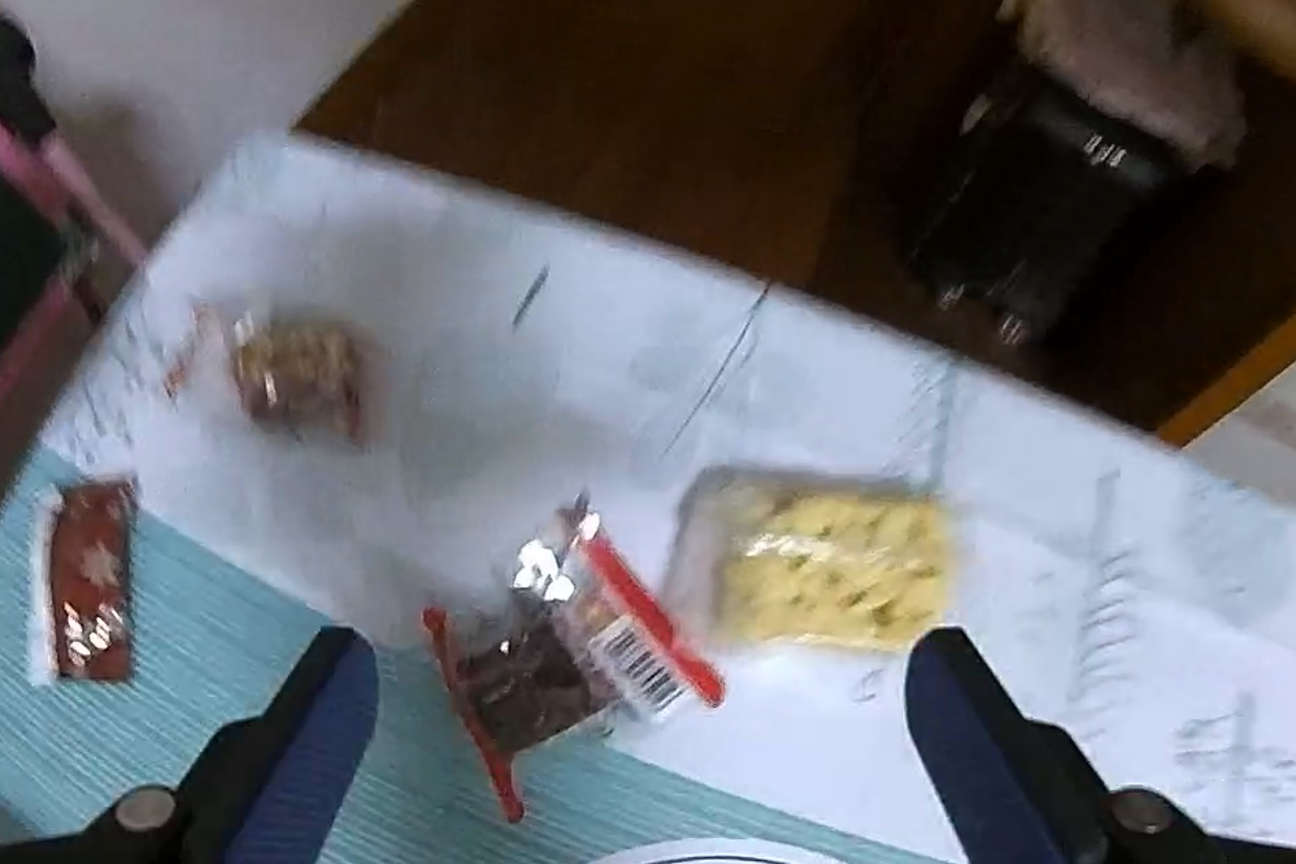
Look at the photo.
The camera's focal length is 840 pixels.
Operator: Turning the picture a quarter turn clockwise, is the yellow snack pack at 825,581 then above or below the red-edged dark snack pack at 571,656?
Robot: below
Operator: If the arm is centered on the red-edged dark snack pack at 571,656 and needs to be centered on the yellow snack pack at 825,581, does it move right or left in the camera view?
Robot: right
